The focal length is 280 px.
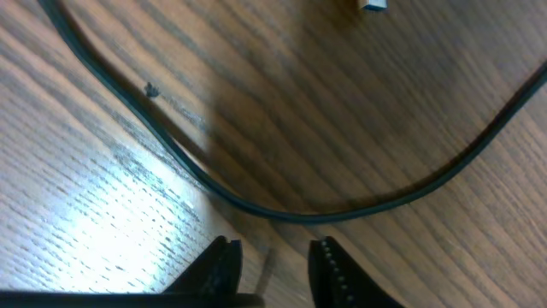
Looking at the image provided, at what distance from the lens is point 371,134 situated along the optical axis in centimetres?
12.5

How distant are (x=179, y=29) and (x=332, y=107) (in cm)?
6.9

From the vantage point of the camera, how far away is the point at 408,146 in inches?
5.10

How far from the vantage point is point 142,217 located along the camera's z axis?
4.57 inches

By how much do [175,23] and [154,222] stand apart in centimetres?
8.1

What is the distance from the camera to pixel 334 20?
0.372ft

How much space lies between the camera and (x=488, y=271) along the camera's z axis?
5.99 inches

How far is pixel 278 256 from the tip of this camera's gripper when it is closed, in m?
0.04

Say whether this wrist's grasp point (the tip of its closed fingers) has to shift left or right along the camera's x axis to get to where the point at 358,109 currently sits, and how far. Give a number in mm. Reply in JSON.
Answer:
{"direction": "right", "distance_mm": 37}

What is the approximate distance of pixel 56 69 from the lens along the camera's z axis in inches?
3.98

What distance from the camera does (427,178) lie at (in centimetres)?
13.5

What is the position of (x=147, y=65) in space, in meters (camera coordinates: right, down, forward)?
(-0.049, -0.034, 0.105)

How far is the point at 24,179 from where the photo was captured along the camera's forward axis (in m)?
0.11

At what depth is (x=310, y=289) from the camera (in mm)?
134

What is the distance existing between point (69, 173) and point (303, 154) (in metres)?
0.10

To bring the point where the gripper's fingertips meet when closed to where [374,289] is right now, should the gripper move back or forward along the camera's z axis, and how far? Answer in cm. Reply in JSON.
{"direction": "back", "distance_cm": 3.4}

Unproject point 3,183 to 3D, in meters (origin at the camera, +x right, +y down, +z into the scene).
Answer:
(-0.104, 0.011, 0.105)

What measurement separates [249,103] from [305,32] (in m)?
0.04

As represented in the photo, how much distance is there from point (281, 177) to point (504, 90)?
0.379ft

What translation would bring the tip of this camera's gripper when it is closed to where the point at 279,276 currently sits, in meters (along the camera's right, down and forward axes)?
(0.003, 0.024, 0.036)

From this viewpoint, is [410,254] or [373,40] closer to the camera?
[373,40]

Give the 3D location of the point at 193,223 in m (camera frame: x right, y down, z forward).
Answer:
(-0.036, 0.030, 0.120)

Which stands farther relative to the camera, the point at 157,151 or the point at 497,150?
the point at 497,150

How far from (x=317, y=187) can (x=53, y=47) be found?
0.12 metres

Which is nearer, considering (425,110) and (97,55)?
(97,55)
